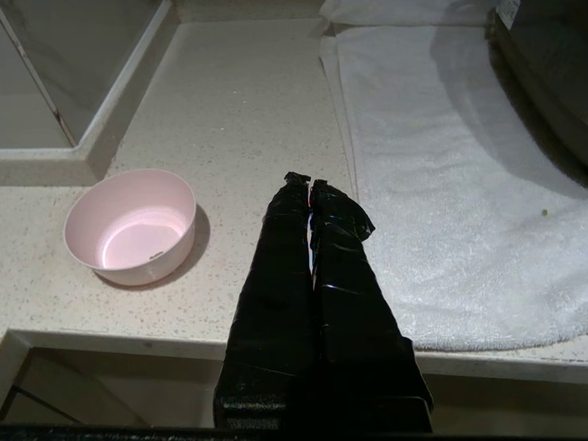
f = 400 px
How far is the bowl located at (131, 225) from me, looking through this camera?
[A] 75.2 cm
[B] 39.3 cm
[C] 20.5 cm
B
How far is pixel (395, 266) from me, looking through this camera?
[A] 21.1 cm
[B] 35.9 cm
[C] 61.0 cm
B
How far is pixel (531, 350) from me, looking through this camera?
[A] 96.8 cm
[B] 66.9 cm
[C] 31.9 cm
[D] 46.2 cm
C
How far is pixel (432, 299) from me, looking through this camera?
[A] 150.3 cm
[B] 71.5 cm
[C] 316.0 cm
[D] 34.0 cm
D
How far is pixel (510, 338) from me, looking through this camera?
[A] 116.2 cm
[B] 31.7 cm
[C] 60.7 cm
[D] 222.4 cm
B
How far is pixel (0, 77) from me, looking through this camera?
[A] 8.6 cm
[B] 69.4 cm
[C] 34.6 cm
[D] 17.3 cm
C
